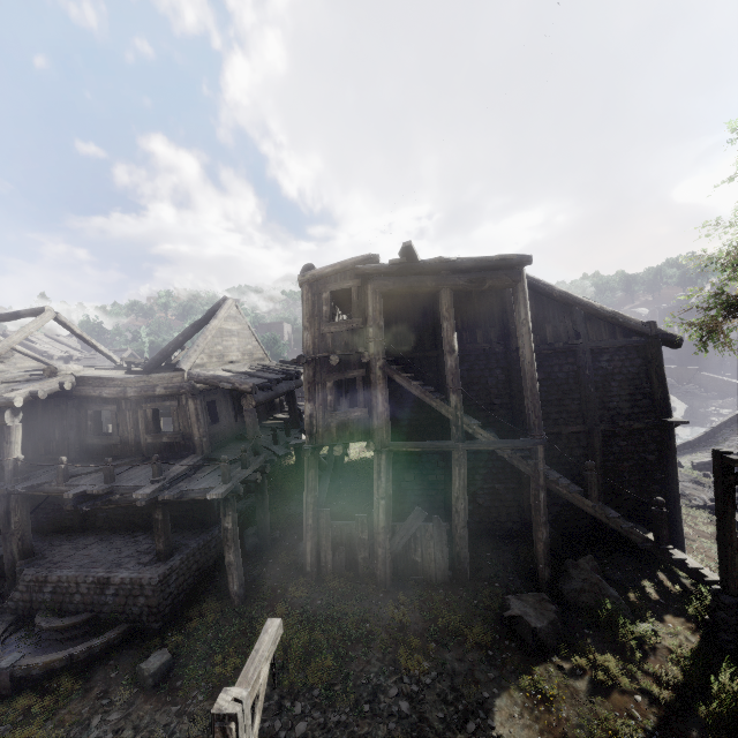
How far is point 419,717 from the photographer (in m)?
7.70

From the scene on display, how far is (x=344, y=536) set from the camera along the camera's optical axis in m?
11.6

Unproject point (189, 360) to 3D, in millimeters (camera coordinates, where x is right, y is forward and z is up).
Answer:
(-6575, 13531, 317)

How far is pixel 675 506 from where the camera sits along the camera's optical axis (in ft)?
41.6

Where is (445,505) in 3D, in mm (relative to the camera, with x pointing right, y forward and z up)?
(2755, 13258, -4910)

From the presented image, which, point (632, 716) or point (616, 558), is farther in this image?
point (616, 558)

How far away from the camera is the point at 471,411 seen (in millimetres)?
13328

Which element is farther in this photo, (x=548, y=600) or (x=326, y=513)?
(x=326, y=513)

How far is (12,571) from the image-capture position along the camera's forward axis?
11.4 meters

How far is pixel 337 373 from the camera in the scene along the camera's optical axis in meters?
11.6

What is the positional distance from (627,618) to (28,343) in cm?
5485

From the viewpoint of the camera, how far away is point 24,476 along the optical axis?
37.8 feet

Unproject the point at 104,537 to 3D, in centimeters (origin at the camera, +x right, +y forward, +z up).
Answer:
(-924, 1288, -590)

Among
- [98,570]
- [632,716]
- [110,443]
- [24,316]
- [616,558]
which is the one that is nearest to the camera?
[632,716]

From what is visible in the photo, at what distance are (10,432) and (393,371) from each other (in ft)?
39.5

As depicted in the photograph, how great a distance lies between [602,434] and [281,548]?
11.9m

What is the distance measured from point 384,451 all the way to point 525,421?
17.8ft

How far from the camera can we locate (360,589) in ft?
36.3

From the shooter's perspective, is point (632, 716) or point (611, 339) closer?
point (632, 716)

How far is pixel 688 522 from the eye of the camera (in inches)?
598

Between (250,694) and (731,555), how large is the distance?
37.4ft

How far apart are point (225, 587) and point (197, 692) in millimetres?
3011

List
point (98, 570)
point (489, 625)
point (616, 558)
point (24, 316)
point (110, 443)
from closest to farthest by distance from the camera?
point (489, 625) → point (98, 570) → point (616, 558) → point (110, 443) → point (24, 316)
